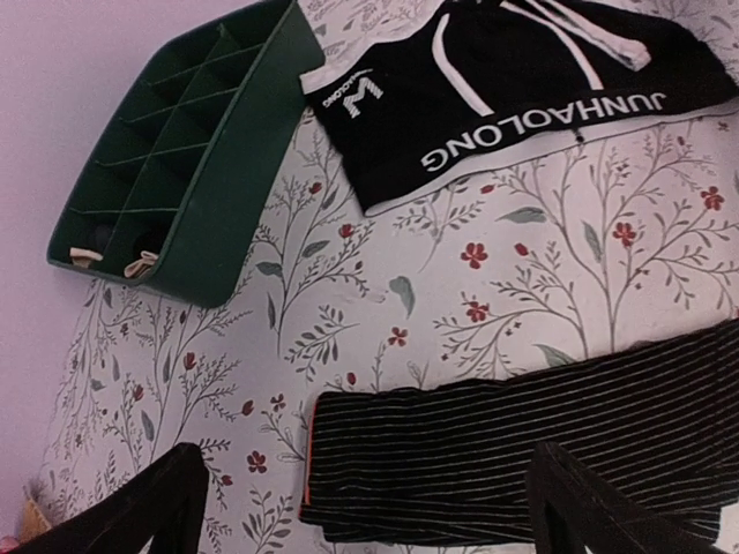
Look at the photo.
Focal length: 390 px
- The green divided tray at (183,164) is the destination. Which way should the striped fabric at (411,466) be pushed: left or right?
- left
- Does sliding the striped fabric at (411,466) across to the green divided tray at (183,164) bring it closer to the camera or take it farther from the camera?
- farther
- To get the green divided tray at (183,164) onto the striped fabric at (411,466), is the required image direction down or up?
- down
